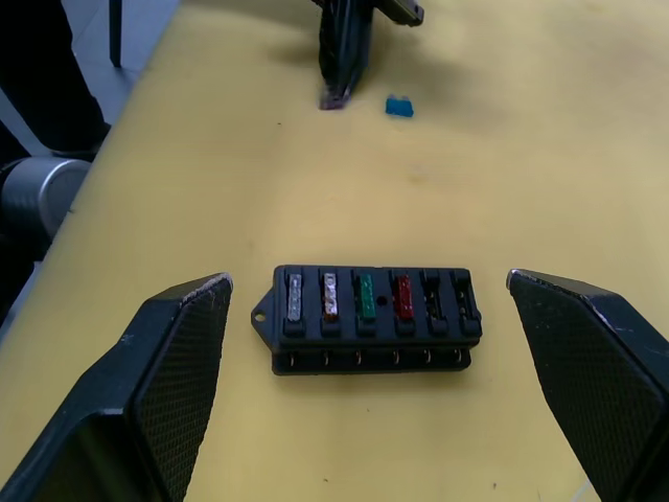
camera range to the fuse box at (368, 317): 168 millimetres.
pixel (615, 472) camera depth: 66 millimetres.
nearer to lens (pixel (1, 221) / pixel (446, 264)): Pixel (446, 264).
Euclidean distance pixel (95, 211) to the fuse box at (368, 317): 151 millimetres.
pixel (393, 302)/pixel (162, 302) closer to camera: Pixel (162, 302).
depth of pixel (95, 211): 209 millimetres.
direct distance pixel (1, 221)–pixel (295, 137): 262 millimetres.
